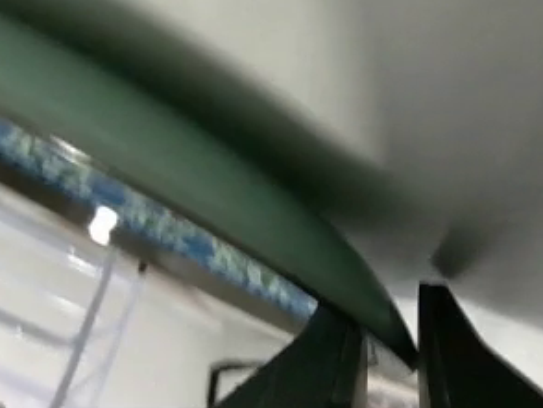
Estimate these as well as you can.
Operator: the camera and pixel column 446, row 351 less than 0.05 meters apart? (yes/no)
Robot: no
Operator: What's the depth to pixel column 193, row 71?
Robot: 0.096 meters
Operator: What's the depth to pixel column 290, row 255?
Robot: 0.094 meters
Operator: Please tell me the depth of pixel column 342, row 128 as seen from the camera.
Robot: 0.091 meters
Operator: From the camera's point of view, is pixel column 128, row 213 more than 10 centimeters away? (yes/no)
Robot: yes
